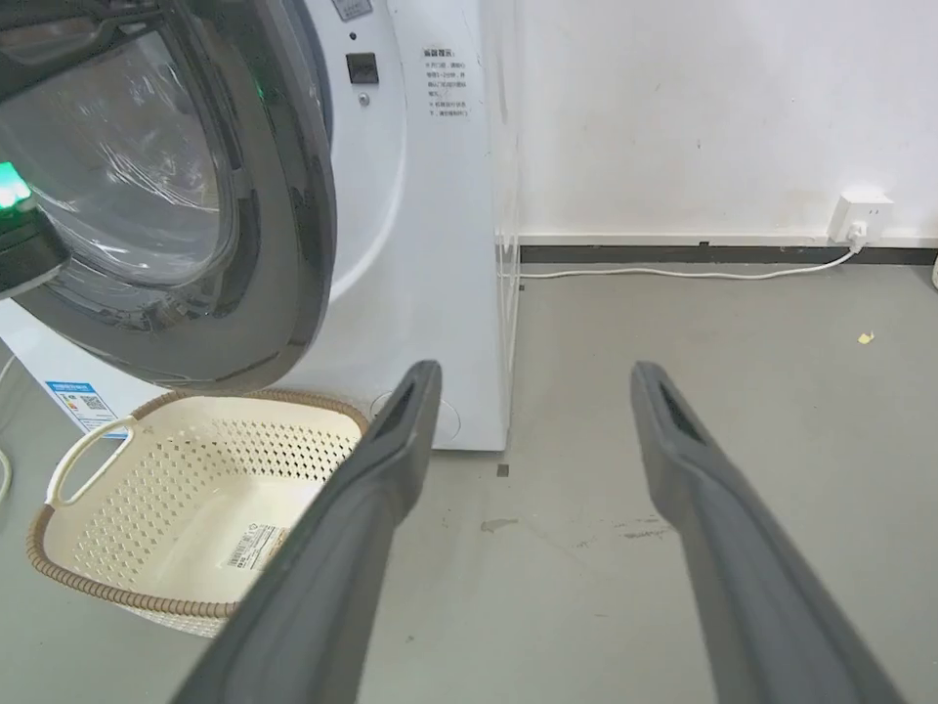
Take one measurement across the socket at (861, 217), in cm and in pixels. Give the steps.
Actual span ≈ 10.7 cm
Edges: (835, 207), (884, 226)
Span in the image = √((884 - 835)² + (226 - 207)²) = 53 px
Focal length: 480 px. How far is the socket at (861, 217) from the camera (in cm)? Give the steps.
Depth = focal length · actual span / span in the image = 480 · 10.7 / 53 = 96.9 cm
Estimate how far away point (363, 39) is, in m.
0.35
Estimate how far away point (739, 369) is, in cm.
80.2
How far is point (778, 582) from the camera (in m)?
0.06
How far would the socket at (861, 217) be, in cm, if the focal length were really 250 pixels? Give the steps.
Depth = focal length · actual span / span in the image = 250 · 10.7 / 53 = 50.5 cm
